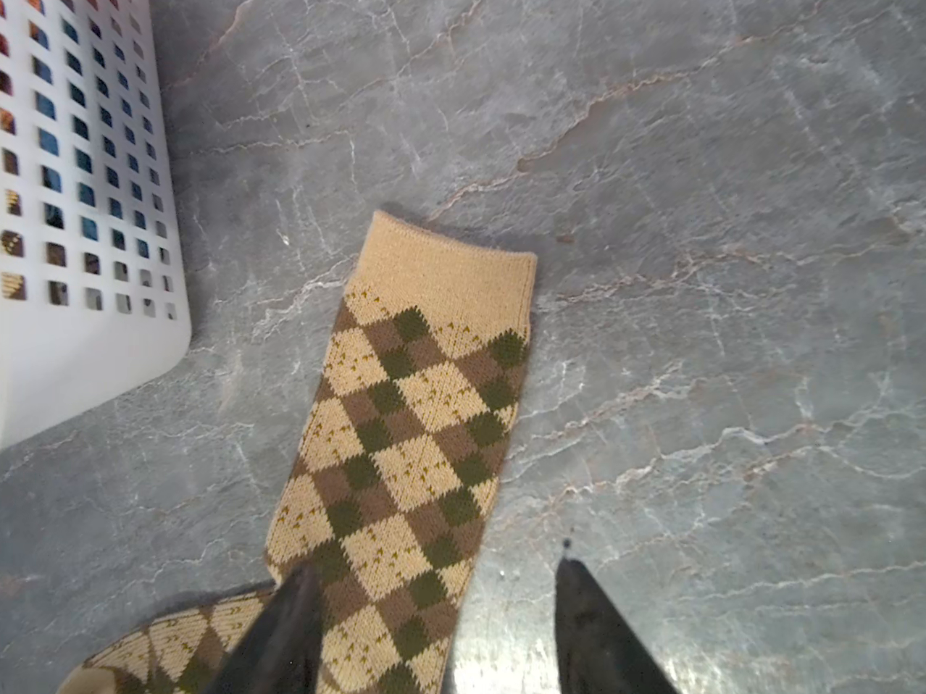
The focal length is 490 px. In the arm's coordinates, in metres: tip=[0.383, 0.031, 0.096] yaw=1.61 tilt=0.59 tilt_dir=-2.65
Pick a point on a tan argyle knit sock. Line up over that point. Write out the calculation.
Tan argyle knit sock: pixel (389, 495)
Going straight down, the gripper lands at: (500, 485)
Error right in the image ≈ -0.041 m
Error up in the image ≈ -0.005 m
Image right, in the arm's axes = (cos(yaw), sin(yaw)) = (cos(1.61), sin(1.61)) = (-0.039, 0.999)
Image up, in the arm's axes = (-sin(yaw), cos(yaw)) = (-0.999, -0.039)
Move = error right * image right + error up * image up = -0.041 * (-0.039, 0.999) + (-0.005) * (-0.999, -0.039) = (0.007, -0.041) m
Goal = tip + move = (0.383, 0.031) + (0.007, -0.041) = (0.390, -0.010) m
Distance to move = sqrt(0.007^2 + (-0.041)^2) = 0.042 m
Lined up before the move (within 0.02 m)? 0.042 >= 0.02, so no
